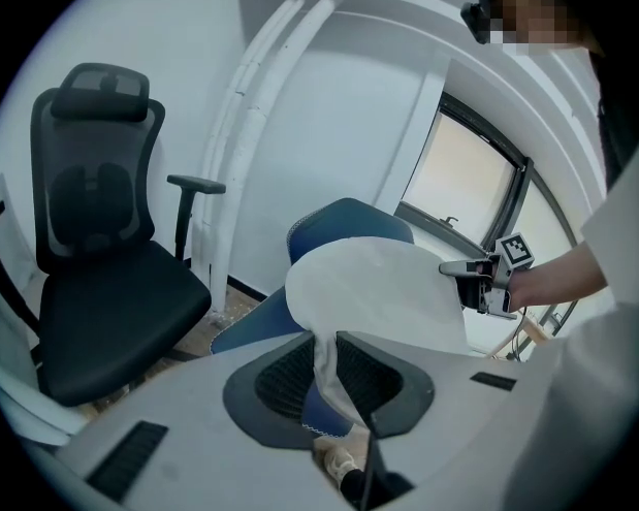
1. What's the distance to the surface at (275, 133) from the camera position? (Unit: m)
0.629 m
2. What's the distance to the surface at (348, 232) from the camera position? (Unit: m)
0.503 m
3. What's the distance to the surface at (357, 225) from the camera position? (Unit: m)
0.501 m
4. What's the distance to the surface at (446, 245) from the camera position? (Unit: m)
0.888 m
